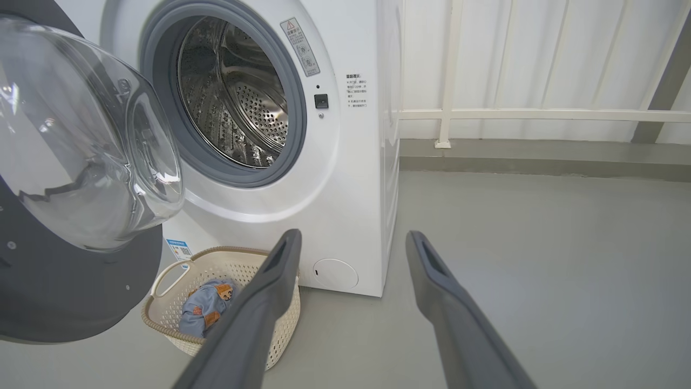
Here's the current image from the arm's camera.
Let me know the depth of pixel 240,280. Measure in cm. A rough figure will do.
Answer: 64 cm.
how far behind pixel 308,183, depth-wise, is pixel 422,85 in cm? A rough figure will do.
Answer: 62 cm.
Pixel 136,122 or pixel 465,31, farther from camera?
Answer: Pixel 465,31.
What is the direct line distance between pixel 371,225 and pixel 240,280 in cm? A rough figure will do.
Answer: 37 cm.
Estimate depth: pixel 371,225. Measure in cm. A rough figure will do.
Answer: 48 cm.
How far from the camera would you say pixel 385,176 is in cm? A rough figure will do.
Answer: 49 cm.
